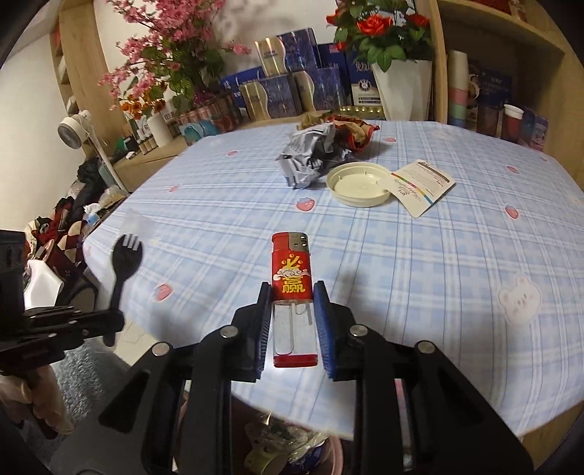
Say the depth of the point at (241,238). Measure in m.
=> 0.270 m
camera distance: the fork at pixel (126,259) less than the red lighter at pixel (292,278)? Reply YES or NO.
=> NO
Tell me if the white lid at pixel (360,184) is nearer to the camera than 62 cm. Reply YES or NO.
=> YES
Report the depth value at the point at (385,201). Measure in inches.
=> 10.3 in
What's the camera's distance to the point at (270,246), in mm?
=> 250 mm
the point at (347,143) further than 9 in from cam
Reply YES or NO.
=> YES
